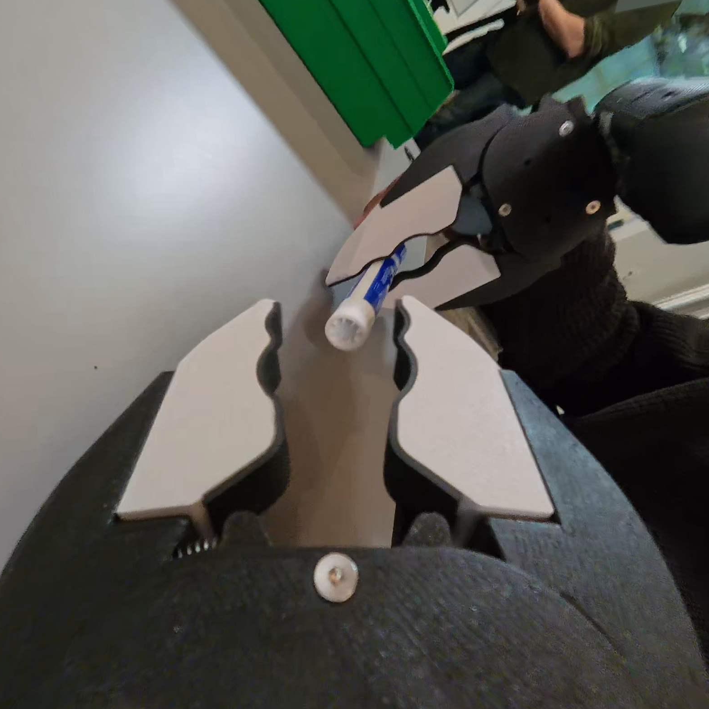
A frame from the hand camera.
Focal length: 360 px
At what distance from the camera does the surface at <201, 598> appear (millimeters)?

about 50 millimeters

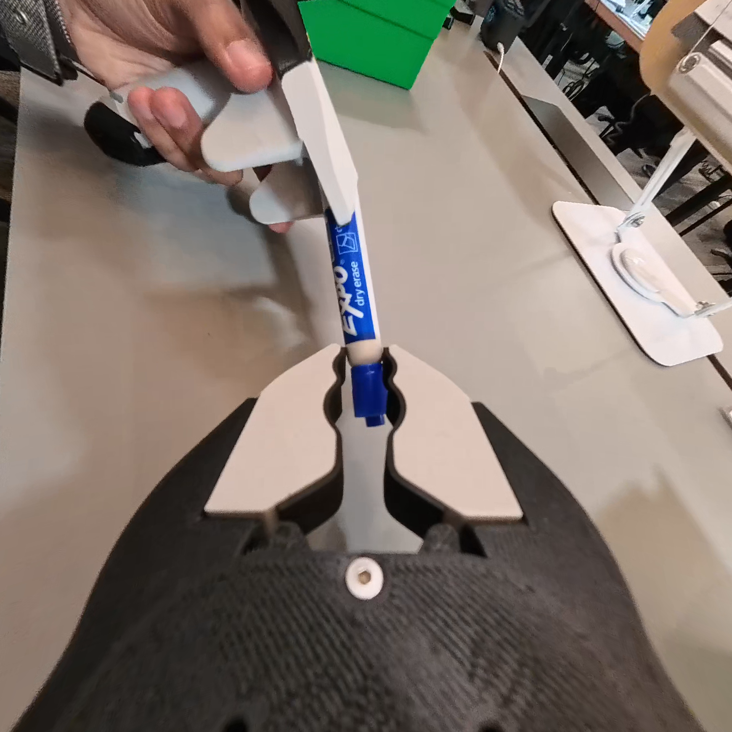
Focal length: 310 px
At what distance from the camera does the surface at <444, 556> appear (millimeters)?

about 54 millimeters

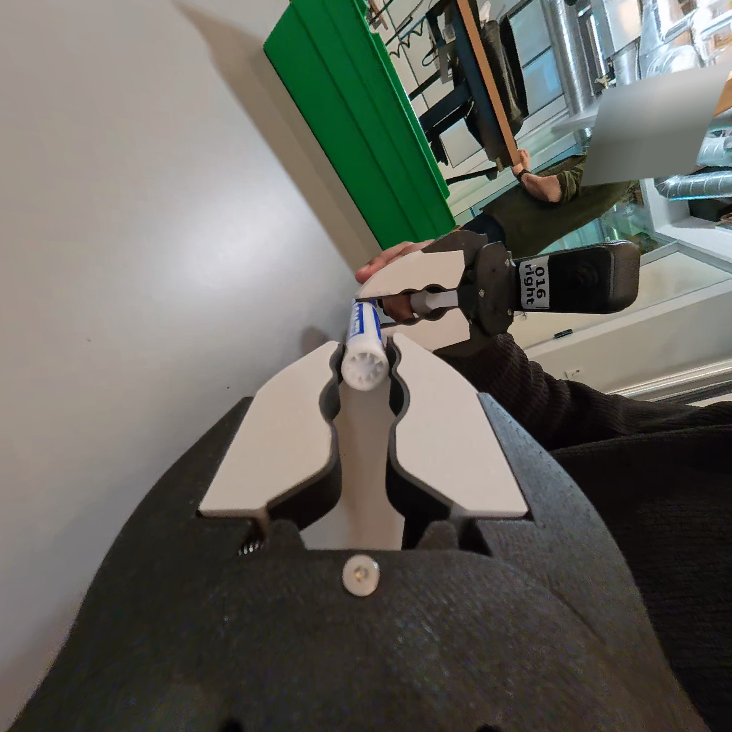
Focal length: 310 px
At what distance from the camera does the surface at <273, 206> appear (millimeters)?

about 241 millimeters

